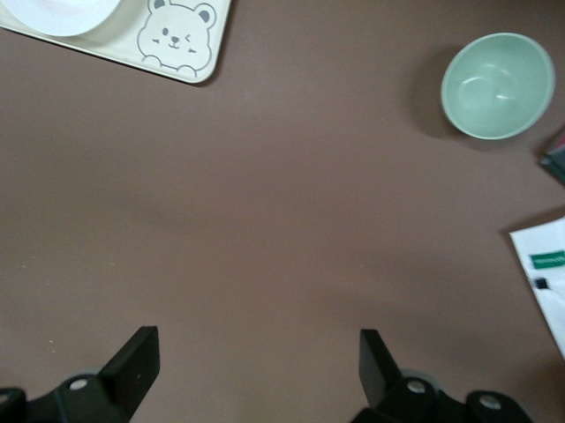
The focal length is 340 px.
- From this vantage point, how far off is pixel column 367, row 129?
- approximately 48.2 centimetres
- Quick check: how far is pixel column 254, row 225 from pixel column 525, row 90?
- approximately 40.0 centimetres
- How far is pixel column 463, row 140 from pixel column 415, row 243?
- approximately 15.8 centimetres
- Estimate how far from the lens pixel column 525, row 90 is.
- approximately 41.9 centimetres
